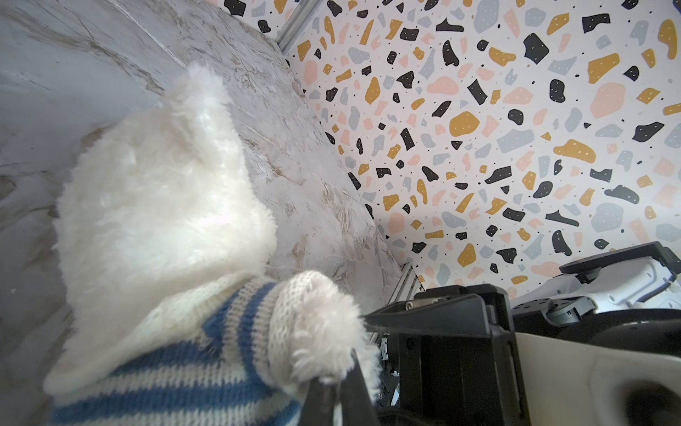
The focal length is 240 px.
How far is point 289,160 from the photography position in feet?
1.558

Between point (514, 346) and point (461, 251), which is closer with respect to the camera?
point (514, 346)

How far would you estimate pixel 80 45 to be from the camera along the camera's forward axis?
10.34 inches

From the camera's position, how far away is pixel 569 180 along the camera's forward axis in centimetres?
54.8

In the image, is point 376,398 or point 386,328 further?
point 376,398

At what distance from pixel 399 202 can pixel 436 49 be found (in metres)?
0.371

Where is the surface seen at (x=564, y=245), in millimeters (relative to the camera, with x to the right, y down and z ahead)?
(554, 47, 577)

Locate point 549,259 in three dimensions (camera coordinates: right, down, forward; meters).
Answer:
(0.534, 0.080, 0.594)

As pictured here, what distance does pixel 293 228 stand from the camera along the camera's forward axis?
0.400 meters

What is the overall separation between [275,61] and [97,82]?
44.6 centimetres

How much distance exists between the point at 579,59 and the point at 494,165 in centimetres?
23.8

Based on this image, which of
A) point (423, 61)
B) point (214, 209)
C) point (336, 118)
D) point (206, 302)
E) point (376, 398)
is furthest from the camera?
point (336, 118)

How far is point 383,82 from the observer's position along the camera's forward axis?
2.142 feet

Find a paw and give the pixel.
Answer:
(324, 331)

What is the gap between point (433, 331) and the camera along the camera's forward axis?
4.71 inches

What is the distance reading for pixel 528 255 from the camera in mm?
611

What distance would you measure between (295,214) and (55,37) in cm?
32.4

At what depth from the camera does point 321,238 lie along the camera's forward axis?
44.5cm
